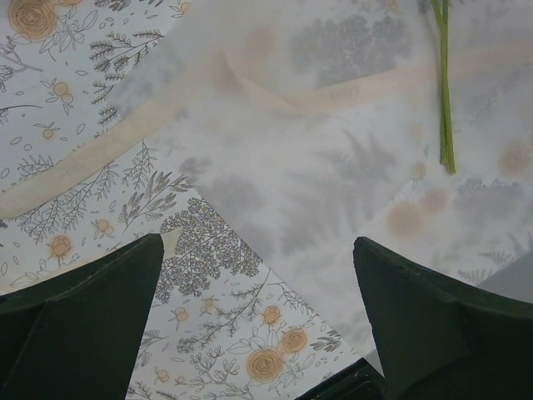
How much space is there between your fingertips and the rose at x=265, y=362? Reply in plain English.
About 254 mm.
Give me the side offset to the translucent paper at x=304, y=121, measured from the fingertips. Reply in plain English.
Approximately 45 mm right.
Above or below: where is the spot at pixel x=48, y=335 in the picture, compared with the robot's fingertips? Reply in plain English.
The spot at pixel x=48, y=335 appears below the robot's fingertips in the picture.
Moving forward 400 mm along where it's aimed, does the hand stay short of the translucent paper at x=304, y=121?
no
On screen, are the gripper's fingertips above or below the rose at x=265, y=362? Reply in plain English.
In the picture, the gripper's fingertips are above the rose at x=265, y=362.
